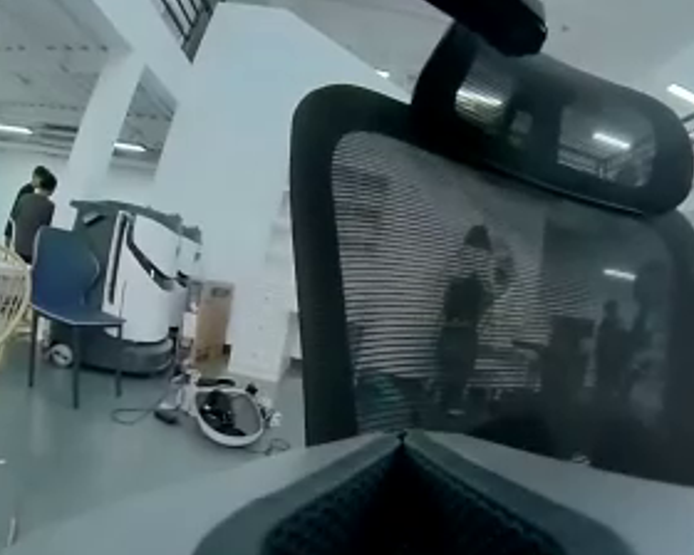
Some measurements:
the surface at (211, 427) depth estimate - 5.2ft.
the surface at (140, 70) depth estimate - 8.7ft.
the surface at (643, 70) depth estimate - 13.6ft.
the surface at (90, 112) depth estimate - 8.1ft.
